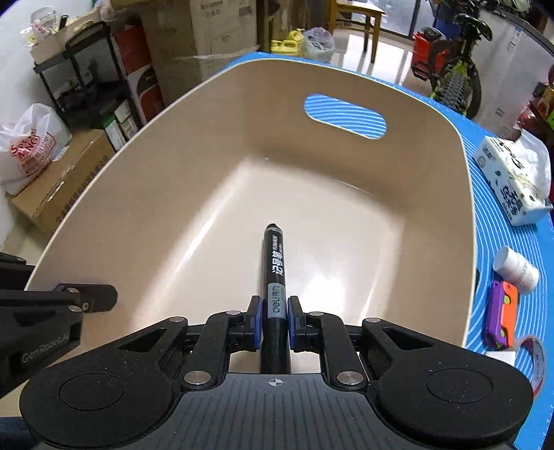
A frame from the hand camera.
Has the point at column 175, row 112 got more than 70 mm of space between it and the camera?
yes

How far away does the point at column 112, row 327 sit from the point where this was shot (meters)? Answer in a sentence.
Relative to the camera, the point at column 112, row 327 sits at a depth of 0.16 m.

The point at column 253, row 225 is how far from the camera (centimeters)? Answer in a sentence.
The point at column 253, row 225 is at a depth of 24 cm.

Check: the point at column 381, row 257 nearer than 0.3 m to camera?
yes

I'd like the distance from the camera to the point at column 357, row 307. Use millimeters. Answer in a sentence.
The camera is separated from the point at column 357, row 307 by 204 mm.

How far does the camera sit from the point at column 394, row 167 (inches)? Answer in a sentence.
The camera sees the point at column 394, row 167 at a depth of 9 in.

